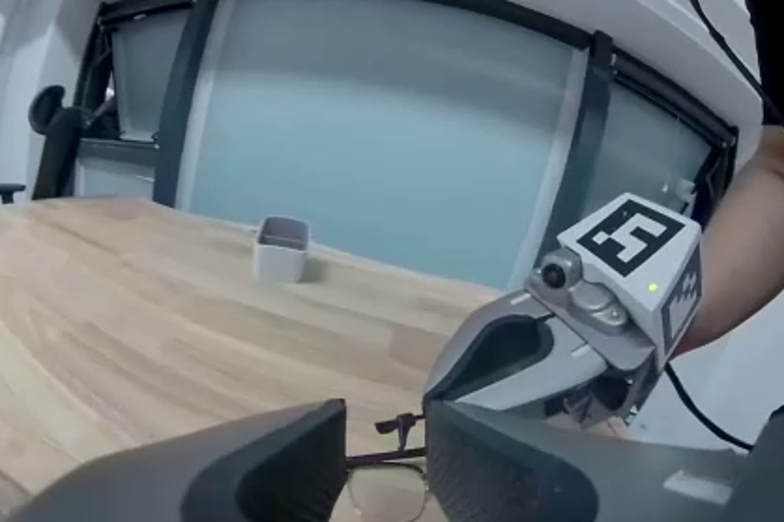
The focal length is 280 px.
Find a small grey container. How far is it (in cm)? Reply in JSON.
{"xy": [283, 247], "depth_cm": 45.6}
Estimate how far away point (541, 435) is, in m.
0.06
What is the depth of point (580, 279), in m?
0.16
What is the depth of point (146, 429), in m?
0.15
